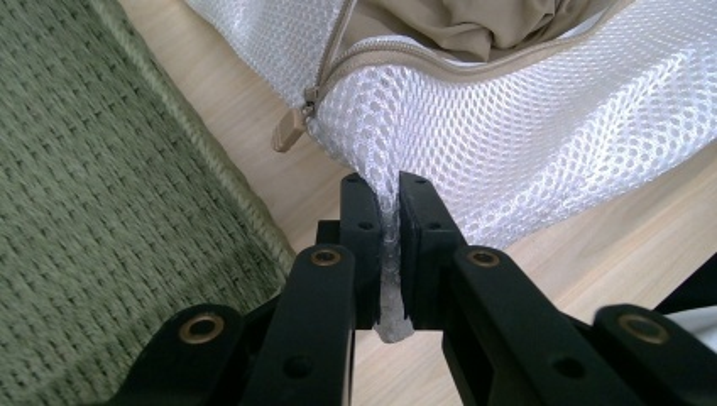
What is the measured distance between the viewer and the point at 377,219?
0.093 metres

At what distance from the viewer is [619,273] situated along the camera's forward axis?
280 millimetres

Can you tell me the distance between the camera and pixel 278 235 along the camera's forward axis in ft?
0.845

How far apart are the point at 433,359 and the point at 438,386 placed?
1.9cm

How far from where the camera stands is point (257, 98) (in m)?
0.279

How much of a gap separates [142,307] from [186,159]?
10.6 centimetres

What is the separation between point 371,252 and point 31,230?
0.280 meters

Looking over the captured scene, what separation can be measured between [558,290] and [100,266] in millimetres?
330

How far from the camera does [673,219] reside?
0.950 feet

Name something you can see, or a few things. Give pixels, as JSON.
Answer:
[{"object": "mesh", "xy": [509, 142]}]

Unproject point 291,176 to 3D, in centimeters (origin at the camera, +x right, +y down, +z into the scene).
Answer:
(-4.8, -1.9, 27.2)

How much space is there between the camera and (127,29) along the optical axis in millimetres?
277

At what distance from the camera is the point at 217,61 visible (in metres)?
0.281

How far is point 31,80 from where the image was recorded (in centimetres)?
26.5

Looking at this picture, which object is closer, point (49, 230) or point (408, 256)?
point (408, 256)

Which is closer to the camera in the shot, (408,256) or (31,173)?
(408,256)

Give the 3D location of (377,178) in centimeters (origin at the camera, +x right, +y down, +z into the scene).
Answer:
(0.7, -0.7, 11.5)
